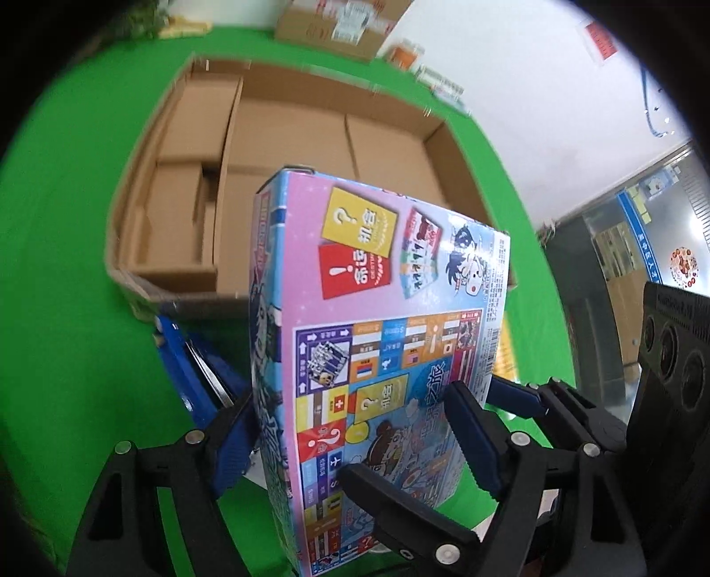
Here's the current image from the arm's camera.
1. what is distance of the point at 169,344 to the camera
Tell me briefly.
The range from the camera to the point at 169,344 is 18.5 cm.
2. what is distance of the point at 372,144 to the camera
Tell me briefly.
The range from the camera to the point at 372,144 is 39.4 cm.
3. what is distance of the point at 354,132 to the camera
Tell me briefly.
The range from the camera to the point at 354,132 is 38.0 cm.
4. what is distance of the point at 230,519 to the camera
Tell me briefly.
The range from the camera to the point at 230,519 is 19.1 cm.
